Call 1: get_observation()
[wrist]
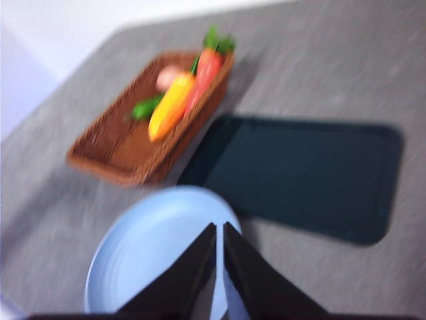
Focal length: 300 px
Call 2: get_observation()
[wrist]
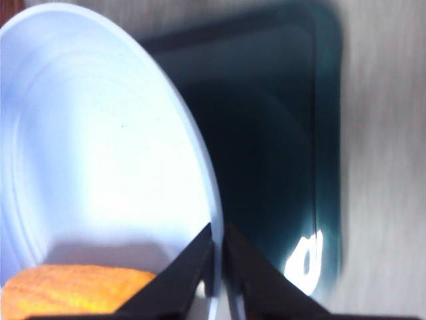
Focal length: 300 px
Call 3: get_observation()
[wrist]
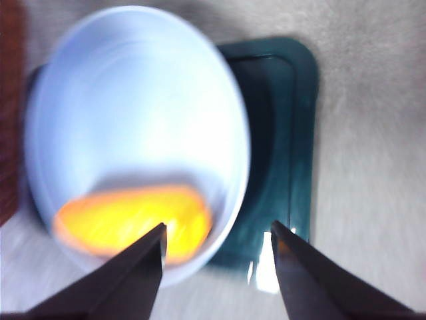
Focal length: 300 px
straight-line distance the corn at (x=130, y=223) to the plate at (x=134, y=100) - 10.1 cm
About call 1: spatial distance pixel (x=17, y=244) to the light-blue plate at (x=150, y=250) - 26.5 cm
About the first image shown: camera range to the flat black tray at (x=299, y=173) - 37.2 cm
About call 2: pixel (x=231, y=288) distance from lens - 9.6 cm
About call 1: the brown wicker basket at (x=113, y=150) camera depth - 53.1 cm
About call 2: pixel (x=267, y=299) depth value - 6.9 cm
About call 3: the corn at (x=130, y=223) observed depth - 19.8 cm
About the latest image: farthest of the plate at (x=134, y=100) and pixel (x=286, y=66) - the plate at (x=134, y=100)
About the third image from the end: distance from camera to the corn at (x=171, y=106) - 48.1 cm
